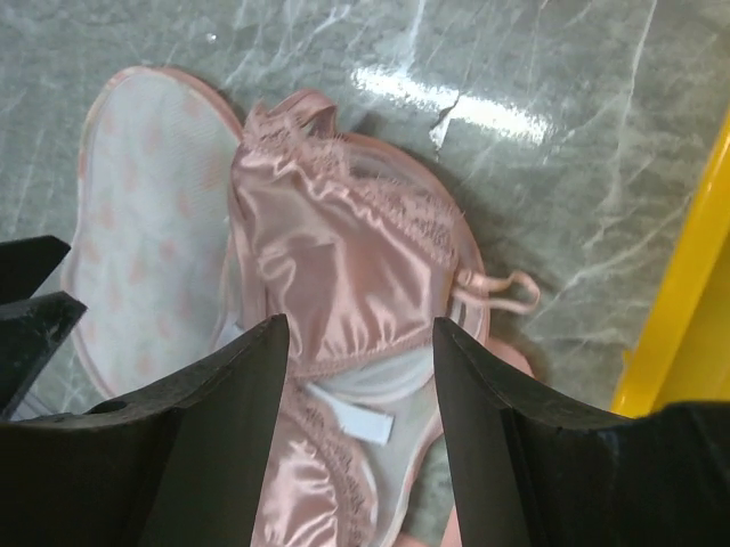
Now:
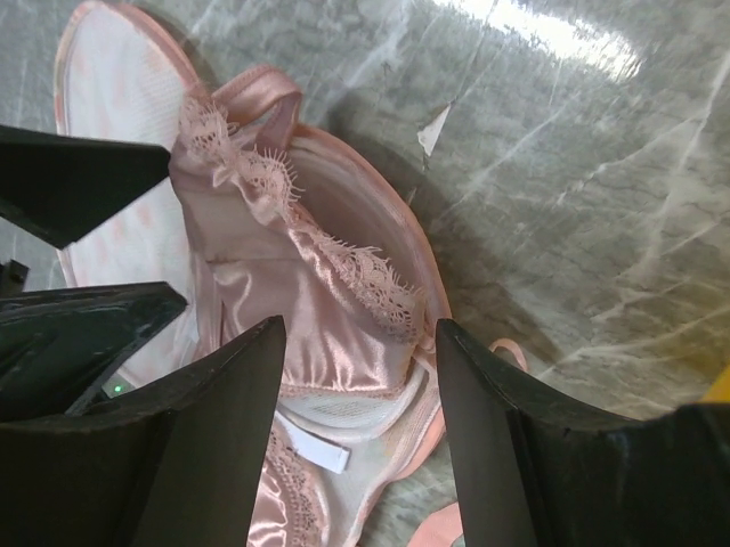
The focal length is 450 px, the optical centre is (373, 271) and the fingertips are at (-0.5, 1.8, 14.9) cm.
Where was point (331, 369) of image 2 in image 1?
[374, 331]
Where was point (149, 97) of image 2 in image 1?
[185, 139]
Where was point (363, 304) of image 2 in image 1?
[411, 238]
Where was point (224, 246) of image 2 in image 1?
[272, 239]
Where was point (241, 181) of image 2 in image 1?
[301, 165]
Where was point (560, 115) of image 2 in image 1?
[535, 102]
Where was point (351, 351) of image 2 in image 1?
[395, 301]
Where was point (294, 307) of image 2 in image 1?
[333, 286]
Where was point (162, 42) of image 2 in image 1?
[201, 91]
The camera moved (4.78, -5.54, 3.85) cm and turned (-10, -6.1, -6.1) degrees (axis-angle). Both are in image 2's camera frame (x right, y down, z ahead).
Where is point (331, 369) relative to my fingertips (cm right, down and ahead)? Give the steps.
Same point in image 1: (374, 331)
Lens distortion: small
Without the rotation = (374, 331) rotated by (10, 6.1, 6.1) degrees = (420, 255)
Disparity in y = 255 - 369 = -114 px
Pixels from centre = 255 - 271 = -16 px
Depth = (focal length * move down - pixels from centre * move ahead) / disparity = (450 * (-5.54) - (-16) * 3.85) / (-114) = (-2493 - (-61.6)) / (-114) = -2431.4 / (-114) = 21.3 cm
Right of the camera = (x - centre x) * depth / focal length = (331 - 373) * 21.3 / 450 = -2.0 cm
Down from the camera = (y - centre y) * depth / focal length = (369 - 271) * 21.3 / 450 = 4.6 cm
Offset = (right, down, depth) - fingertips = (-2.0, 4.6, 21.3) - (-0.5, 1.8, 14.9) = (-1.5, 2.8, 6.4) cm
Between the fingers? no
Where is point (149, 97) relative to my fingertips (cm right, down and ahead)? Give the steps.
Same point in image 1: (185, 139)
Lens distortion: small
Without the rotation = (185, 139) rotated by (10, 6.1, 6.1) degrees = (247, 37)
Disparity in x = 247 - 149 = 98 px
Pixels from centre = 247 - 373 = -126 px
Depth = (focal length * move right - pixels from centre * move ahead) / disparity = (450 * 4.78 - (-126) * 3.85) / 98 = (2151 - (-485.1)) / 98 = 2636.1 / 98 = 26.9 cm
Right of the camera ≈ -13.6 cm
Down from the camera ≈ -10.5 cm
Offset = (right, down, depth) - fingertips = (-13.6, -10.5, 26.9) - (-0.5, 1.8, 14.9) = (-13.1, -12.3, 12.0) cm
Between the fingers? no
